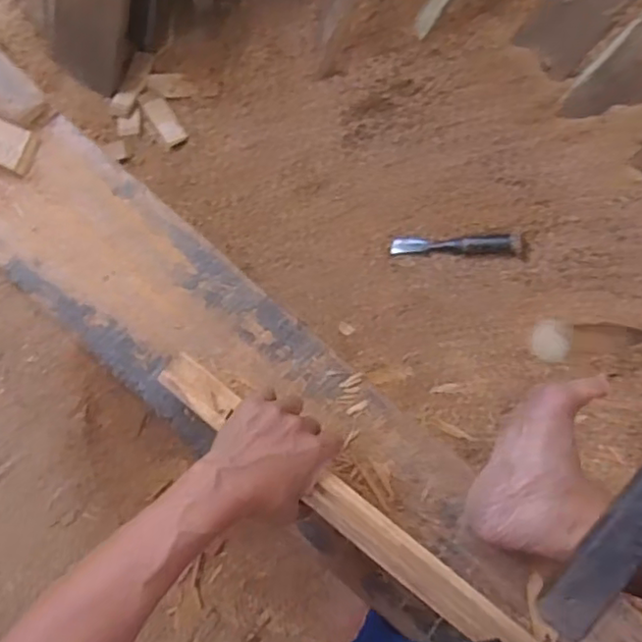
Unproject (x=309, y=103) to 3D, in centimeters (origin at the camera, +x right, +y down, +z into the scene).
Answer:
(-2.6, -41.9, 122.1)

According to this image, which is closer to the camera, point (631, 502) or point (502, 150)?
point (631, 502)

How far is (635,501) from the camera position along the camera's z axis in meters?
0.521

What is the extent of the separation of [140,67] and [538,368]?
1025 mm

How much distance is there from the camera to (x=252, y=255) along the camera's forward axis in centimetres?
120.0

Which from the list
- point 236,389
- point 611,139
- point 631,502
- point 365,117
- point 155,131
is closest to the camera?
point 631,502

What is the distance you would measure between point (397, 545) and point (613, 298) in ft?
2.304

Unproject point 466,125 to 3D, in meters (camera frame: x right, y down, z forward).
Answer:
(0.254, -0.347, 1.154)

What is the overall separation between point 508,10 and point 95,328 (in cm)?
81.1

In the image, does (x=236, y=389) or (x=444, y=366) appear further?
(x=444, y=366)

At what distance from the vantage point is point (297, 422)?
0.551 m

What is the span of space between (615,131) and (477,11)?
0.289 m

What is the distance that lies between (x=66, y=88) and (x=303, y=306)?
81.9 cm

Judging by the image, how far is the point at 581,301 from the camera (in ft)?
3.603

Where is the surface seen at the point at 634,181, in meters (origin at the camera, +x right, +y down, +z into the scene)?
(0.490, -0.220, 1.052)

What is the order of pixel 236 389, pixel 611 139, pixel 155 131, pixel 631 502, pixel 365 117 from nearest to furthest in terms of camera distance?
pixel 631 502, pixel 236 389, pixel 611 139, pixel 365 117, pixel 155 131

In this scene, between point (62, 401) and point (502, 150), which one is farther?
point (62, 401)

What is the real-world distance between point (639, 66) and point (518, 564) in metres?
0.718

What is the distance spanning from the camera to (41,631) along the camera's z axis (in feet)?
1.267

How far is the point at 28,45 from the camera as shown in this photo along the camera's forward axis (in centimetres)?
143.4

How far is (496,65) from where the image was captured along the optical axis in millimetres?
1083

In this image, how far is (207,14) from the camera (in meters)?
1.289

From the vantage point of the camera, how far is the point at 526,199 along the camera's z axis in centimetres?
112.5
